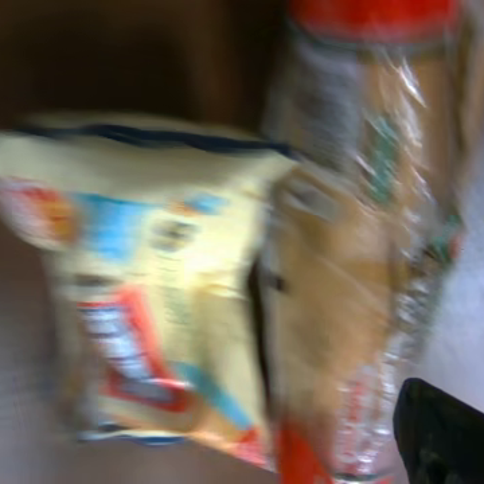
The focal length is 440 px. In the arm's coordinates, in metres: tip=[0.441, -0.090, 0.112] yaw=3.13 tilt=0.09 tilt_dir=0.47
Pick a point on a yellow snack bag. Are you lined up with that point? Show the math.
Yellow snack bag: at (144, 269)
Where the gripper would land: (203, 199)
Error right in the picture ~ -0.019 m
Error up in the picture ~ -0.009 m
Picture right, in the arm's axes = (cos(yaw), sin(yaw)) = (cos(3.13), sin(3.13)) = (-1.000, 0.012)
Picture up, in the arm's axes = (-sin(yaw), cos(yaw)) = (-0.012, -1.000)
Move = error right * picture right + error up * picture up = -0.019 * (-1.000, 0.012) + (-0.009) * (-0.012, -1.000) = (0.019, 0.009) m
Target = tip + move = (0.441, -0.090) + (0.019, 0.009) = (0.460, -0.081) m
Length of the move = sqrt(0.019**2 + 0.009**2) = 0.021 m
Lined up (within 0.02 m)? 0.021 >= 0.02, so no
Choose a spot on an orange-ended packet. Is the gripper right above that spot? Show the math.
Orange-ended packet: at (373, 242)
Where the gripper would land: (203, 199)
Error right in the picture ~ 0.056 m
Error up in the picture ~ 0.011 m (measured parallel to the ground, though from here the point appears below the landing spot)
Picture right, in the arm's axes = (cos(yaw), sin(yaw)) = (cos(3.13), sin(3.13)) = (-1.000, 0.012)
Picture up, in the arm's axes = (-sin(yaw), cos(yaw)) = (-0.012, -1.000)
Move = error right * picture right + error up * picture up = 0.056 * (-1.000, 0.012) + 0.011 * (-0.012, -1.000) = (-0.056, -0.010) m
Target = tip + move = (0.441, -0.090) + (-0.056, -0.010) = (0.385, -0.100) m
Length of the move = sqrt((-0.056)**2 + (-0.010)**2) = 0.057 m
Lined up (within 0.02 m)? 0.057 >= 0.02, so no
